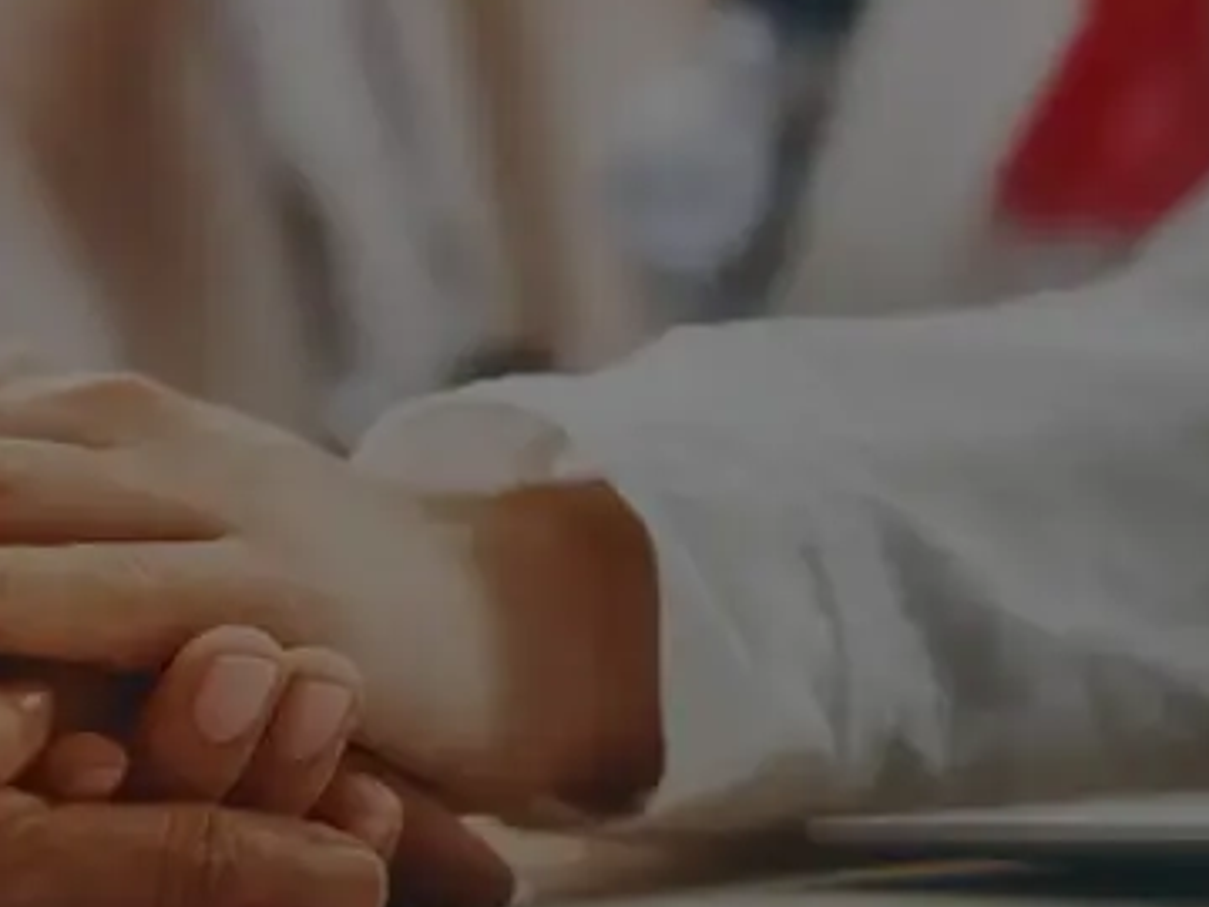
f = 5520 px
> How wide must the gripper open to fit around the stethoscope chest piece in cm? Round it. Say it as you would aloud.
Four centimetres.
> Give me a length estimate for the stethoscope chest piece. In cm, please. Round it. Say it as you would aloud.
Six centimetres.
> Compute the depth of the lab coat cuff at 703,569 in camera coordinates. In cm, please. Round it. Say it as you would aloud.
One hundred two centimetres.
